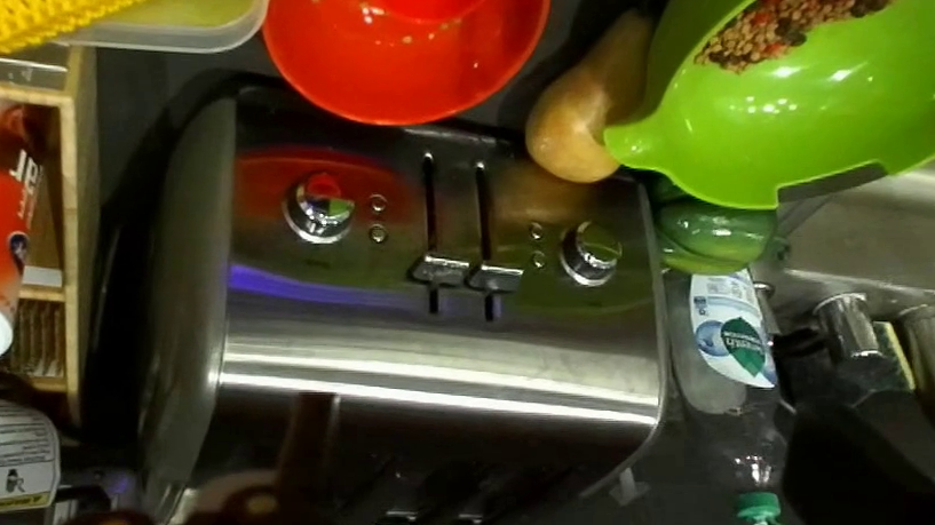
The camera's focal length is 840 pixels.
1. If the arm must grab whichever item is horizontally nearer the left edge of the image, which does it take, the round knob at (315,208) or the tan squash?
The round knob.
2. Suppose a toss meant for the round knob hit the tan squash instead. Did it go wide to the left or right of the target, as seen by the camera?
Right.
